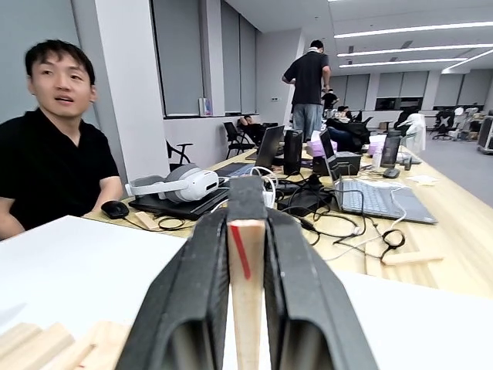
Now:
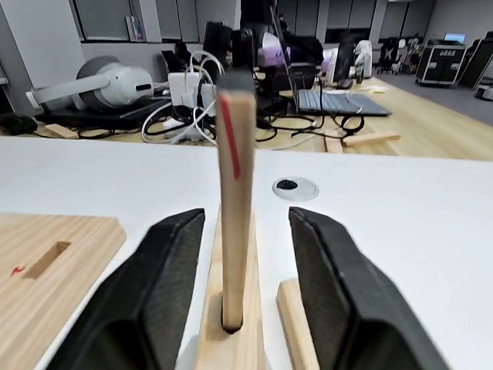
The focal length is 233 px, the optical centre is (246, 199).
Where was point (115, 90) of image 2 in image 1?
[191, 191]
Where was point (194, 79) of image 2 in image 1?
hidden
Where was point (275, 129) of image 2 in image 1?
[318, 233]
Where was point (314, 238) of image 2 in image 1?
on the gripper
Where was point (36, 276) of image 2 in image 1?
out of view
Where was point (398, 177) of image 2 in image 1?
[433, 321]
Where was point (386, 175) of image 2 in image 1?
[421, 317]
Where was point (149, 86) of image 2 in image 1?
[215, 184]
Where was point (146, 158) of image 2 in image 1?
hidden
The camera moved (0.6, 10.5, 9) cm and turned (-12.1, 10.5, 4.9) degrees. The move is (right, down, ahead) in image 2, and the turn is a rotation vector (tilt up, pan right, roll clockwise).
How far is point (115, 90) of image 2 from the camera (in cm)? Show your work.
Same point in image 1: (191, 191)
Lens distortion: small
With the camera's turn undone = (191, 191) rotated by (12.1, -10.5, -4.9) degrees = (138, 146)
Disparity in y = 146 − 90 = 56 px
Pixels from centre = 146 − 199 = -53 px
Depth = (focal length × move down − pixels from centre × move ahead) ÷ disparity = (233 × 10.5 − (-53) × 9) ÷ 56 = (2446.5 − (-477)) ÷ 56 = 2923.5 ÷ 56 = 52.2 cm
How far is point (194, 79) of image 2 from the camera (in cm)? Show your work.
Same point in image 1: hidden, so can't triangulate
Depth by eye ≈ 53.0 cm
